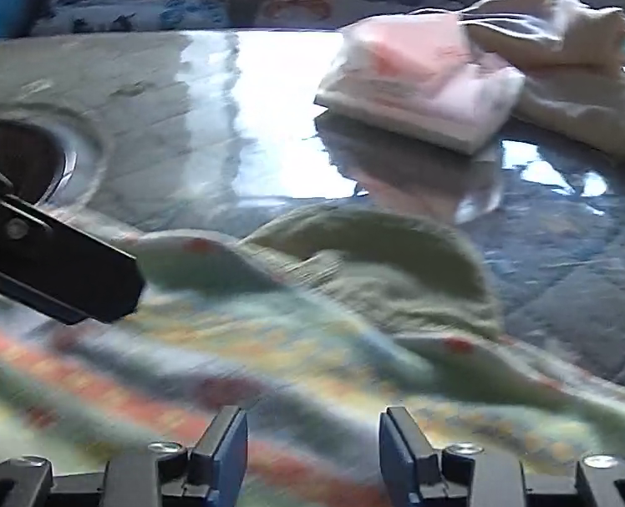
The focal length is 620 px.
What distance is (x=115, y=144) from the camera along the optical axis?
15.97 inches

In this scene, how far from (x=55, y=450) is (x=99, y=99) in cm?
36.1

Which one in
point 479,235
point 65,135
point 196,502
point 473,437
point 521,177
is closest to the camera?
point 196,502

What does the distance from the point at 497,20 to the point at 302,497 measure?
0.462 meters

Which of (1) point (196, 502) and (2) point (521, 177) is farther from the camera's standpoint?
(2) point (521, 177)

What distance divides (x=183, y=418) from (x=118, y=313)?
2.20 inches

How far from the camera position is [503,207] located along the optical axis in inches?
13.34

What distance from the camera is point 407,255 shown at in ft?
0.883

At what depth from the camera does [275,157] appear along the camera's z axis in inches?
15.17

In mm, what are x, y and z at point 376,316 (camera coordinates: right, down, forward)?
(24, 24, 234)

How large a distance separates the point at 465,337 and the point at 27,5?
1.996 metres

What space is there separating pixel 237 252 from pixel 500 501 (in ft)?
0.612

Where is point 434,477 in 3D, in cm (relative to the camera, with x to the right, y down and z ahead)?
(1.9, 3.5, 9.1)

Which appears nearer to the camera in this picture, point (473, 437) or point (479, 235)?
point (473, 437)

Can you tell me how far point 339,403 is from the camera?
19.4 cm

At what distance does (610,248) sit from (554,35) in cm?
24.5

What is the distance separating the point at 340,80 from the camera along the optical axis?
1.385 feet

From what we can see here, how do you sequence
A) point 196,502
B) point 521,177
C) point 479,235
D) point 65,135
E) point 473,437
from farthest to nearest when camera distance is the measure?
point 65,135
point 521,177
point 479,235
point 473,437
point 196,502

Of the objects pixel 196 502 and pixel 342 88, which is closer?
pixel 196 502

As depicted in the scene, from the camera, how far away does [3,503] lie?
0.071 meters

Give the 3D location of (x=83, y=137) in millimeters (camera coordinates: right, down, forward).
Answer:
(-161, -83, 415)

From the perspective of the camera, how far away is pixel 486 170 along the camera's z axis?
37.5cm

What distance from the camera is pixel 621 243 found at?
313 mm
